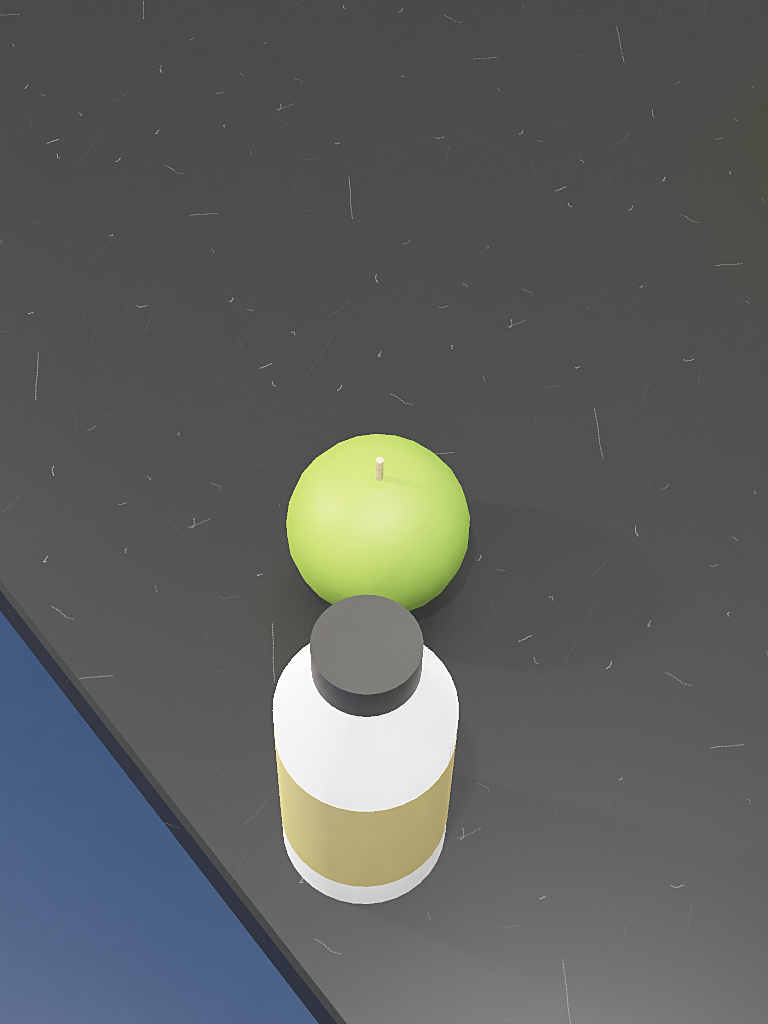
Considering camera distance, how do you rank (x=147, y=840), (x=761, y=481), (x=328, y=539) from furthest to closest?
(x=147, y=840) → (x=761, y=481) → (x=328, y=539)

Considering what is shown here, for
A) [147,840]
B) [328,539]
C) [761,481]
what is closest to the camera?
[328,539]

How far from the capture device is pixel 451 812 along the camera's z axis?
557 mm

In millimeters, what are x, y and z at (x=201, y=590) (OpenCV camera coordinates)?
(-64, 28, 601)

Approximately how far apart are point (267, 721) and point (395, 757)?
0.117m

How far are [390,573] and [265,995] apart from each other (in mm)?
780

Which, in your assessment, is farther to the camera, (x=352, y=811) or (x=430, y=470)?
(x=430, y=470)

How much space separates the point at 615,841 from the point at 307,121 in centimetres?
34.2

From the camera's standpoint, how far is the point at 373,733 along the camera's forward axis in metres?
0.459

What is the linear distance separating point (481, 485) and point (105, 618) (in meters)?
0.144

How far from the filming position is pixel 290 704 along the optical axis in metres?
0.473

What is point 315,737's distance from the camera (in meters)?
0.465

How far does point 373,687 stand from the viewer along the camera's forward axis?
17.51 inches

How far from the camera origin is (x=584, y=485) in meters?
0.628

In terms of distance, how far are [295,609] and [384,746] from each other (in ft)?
0.466

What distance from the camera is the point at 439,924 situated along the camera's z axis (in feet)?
1.759

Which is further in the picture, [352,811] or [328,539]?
[328,539]

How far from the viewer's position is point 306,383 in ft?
2.138

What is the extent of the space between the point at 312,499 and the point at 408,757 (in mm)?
124

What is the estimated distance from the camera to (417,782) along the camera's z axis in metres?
0.473

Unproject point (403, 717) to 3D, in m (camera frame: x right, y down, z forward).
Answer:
(0.005, 0.055, 0.461)

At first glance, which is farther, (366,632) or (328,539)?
(328,539)

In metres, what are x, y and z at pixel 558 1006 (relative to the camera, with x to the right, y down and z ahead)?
(0.053, 0.151, 0.523)
